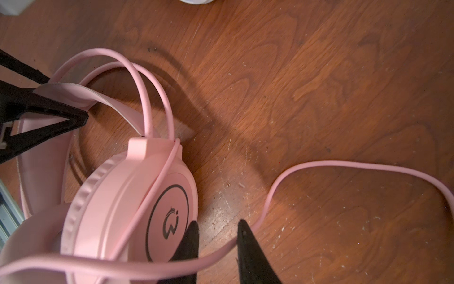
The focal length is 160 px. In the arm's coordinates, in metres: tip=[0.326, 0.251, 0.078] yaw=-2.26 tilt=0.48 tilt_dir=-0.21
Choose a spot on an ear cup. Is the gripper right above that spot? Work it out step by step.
Ear cup: at (137, 196)
Going straight down, the gripper lands at: (231, 188)
Offset right in the image ≈ -0.044 m
Offset up in the image ≈ 0.020 m (measured in the arm's xy plane; from this camera angle, the point appears below the landing spot)
Image right, in the arm's axes = (cos(yaw), sin(yaw)) = (cos(-2.26), sin(-2.26)) = (-0.636, -0.772)
Image up, in the arm's axes = (-sin(yaw), cos(yaw)) = (0.772, -0.636)
Move = offset right × image right + offset up × image up = -0.044 × (-0.636, -0.772) + 0.020 × (0.772, -0.636) = (0.043, 0.021) m
New position = tip + move = (0.326, 0.251) + (0.043, 0.021) = (0.369, 0.272) m
Distance to move = √(0.043² + 0.021²) = 0.048 m
Lined up (within 0.02 m)? 0.048 ≥ 0.02, so no
